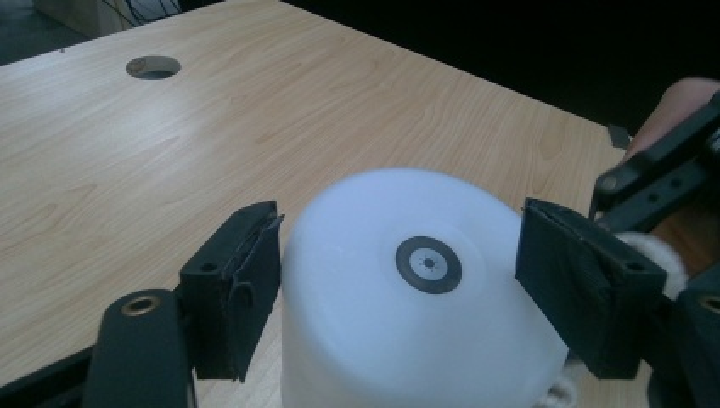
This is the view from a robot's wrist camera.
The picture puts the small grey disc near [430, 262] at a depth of 92 mm.
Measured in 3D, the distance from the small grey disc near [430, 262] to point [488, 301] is 16 mm.
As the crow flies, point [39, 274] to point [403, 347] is 231 mm.
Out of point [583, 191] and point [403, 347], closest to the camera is point [403, 347].
